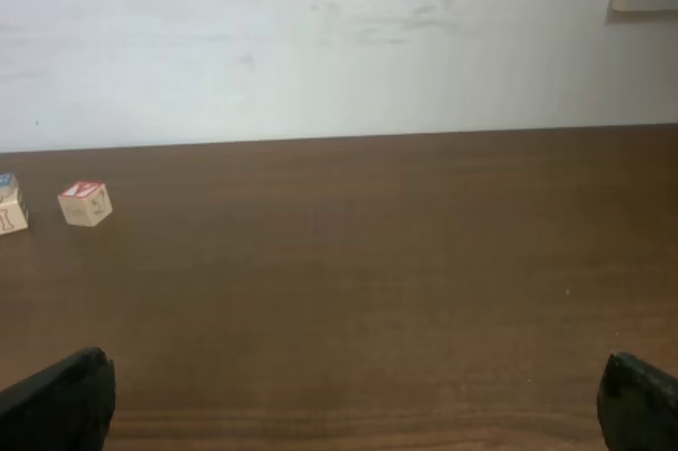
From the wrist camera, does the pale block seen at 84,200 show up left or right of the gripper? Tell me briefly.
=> That's left.
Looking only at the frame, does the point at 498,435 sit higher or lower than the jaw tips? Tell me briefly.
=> The point at 498,435 is lower in the frame.
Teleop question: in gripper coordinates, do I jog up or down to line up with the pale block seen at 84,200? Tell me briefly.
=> Move down.
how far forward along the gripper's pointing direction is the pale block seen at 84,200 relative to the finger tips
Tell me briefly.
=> Around 34 cm forward.
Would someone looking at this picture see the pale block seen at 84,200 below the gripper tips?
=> No.
